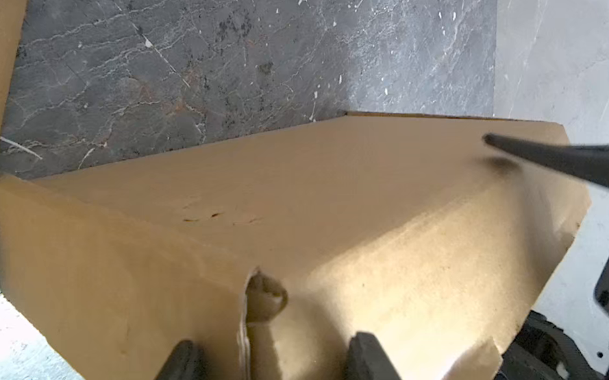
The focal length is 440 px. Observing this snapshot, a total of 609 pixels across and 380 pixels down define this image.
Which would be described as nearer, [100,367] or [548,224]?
[100,367]

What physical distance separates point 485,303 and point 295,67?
8.38 inches

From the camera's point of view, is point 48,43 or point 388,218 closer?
point 388,218

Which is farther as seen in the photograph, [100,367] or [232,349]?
[100,367]

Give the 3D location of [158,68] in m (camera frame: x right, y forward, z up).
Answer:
(-0.082, 0.232, 0.064)

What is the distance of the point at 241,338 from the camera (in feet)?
0.29

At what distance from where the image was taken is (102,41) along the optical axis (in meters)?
0.20

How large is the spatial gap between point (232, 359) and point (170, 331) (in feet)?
0.08

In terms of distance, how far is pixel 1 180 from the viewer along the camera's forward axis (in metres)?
0.17

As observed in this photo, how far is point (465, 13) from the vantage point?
582mm

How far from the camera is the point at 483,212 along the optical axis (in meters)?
0.16

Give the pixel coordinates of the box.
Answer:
[325, 206]

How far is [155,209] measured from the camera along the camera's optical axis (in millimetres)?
134

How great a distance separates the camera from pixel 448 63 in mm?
556

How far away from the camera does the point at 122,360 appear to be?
0.13m

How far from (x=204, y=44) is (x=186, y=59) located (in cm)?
1.5

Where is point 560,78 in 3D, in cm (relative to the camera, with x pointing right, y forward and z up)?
(41.5, 72.5, 17.5)

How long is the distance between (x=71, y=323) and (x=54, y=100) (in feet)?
0.33
